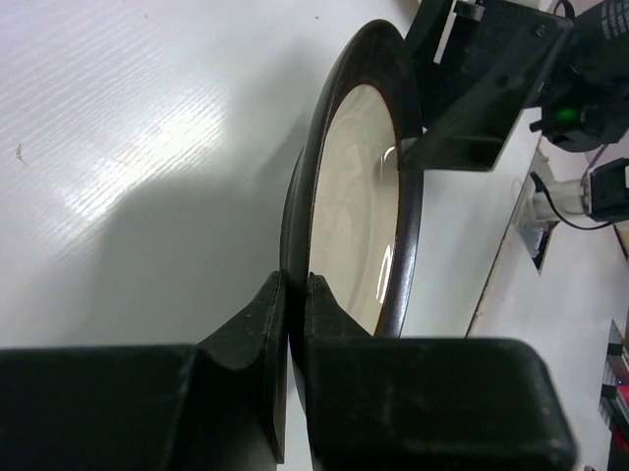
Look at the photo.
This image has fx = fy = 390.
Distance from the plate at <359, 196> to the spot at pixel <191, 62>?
~184mm.
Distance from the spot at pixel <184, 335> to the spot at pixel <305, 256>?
~191mm.
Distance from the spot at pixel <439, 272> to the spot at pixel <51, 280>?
~402mm.
